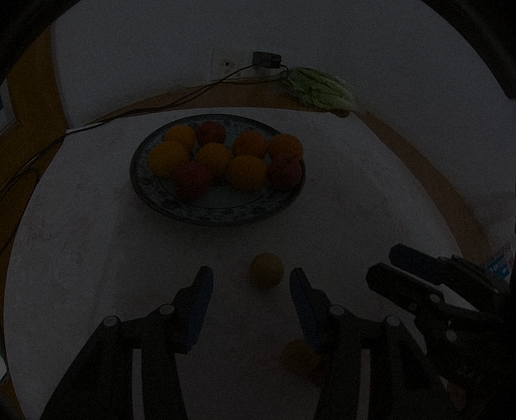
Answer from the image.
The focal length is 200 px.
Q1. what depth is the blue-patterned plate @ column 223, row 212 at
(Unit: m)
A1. 0.157

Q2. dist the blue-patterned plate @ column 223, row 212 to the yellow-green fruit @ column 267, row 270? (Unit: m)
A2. 0.060

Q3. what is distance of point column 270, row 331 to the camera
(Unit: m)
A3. 0.116

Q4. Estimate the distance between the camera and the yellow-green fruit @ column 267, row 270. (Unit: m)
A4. 0.124

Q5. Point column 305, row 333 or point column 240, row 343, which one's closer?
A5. point column 305, row 333

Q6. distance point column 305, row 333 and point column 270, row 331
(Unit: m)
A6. 0.046

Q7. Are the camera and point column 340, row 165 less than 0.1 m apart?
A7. No.

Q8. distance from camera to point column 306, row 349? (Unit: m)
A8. 0.094

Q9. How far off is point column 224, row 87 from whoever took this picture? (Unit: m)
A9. 0.363

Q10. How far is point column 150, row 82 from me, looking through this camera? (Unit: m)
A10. 0.288

